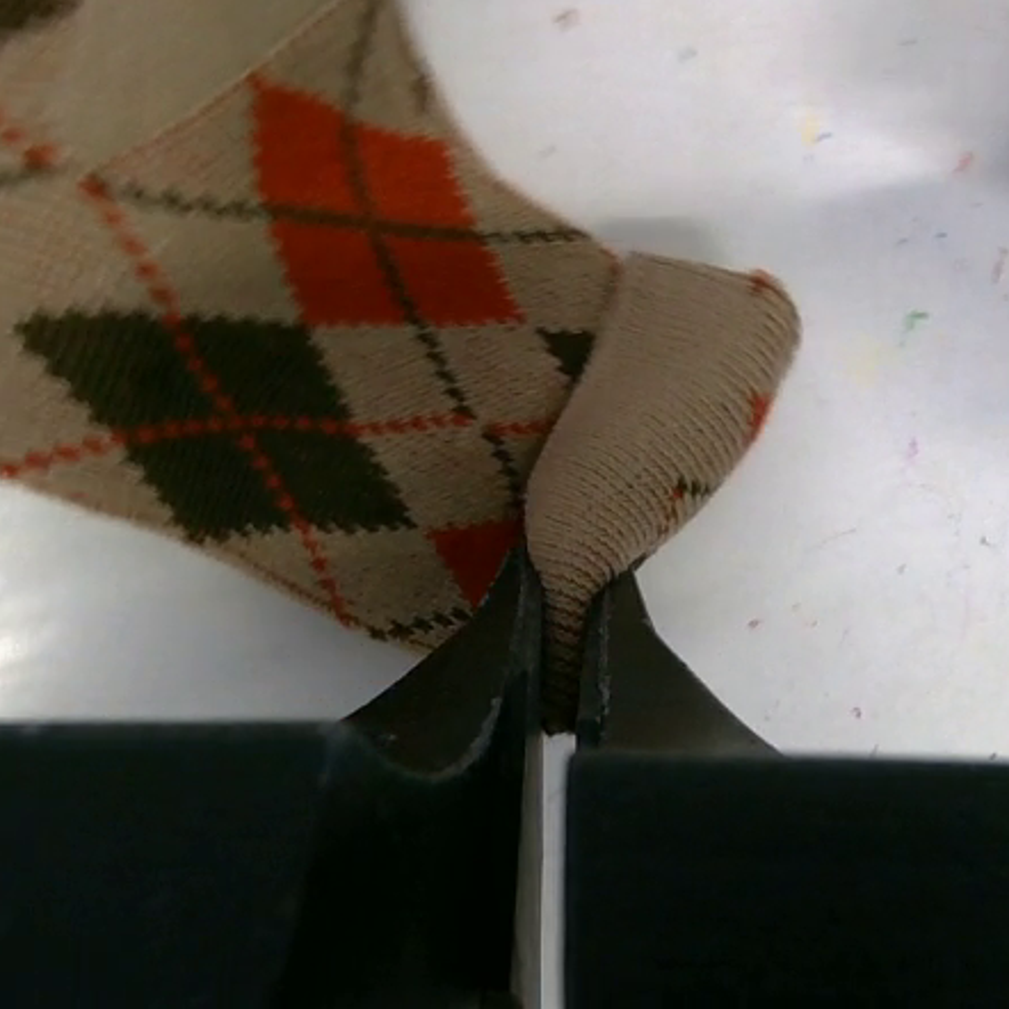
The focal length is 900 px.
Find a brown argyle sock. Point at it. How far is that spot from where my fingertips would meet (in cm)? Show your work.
Where the fingertips would meet: pixel (579, 573), depth ≈ 14.9 cm
Brown argyle sock: pixel (277, 334), depth ≈ 13.5 cm
Ahead = object depth - fingertip depth = 13.5 - 14.9 = -1.4 cm
Right of the fingertips ≈ -4.5 cm
Down from the fingertips ≈ -3.8 cm
Total distance = √(ahead² + right² + down²) = √((-1.4)² + (-4.5)² + (-3.8)²) = 6.1 cm
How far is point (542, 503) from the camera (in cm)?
13.9
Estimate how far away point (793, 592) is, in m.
0.201
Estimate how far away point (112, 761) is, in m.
0.032
